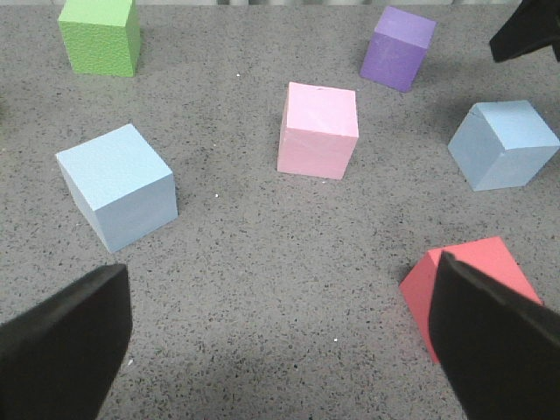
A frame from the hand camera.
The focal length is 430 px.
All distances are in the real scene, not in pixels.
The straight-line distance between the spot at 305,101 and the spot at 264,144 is 6.7 cm.
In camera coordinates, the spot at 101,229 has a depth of 30.5 cm.
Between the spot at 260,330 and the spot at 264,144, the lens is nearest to the spot at 260,330.
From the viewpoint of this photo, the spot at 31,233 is 33.5 cm away.
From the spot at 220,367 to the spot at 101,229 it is 12.7 cm.
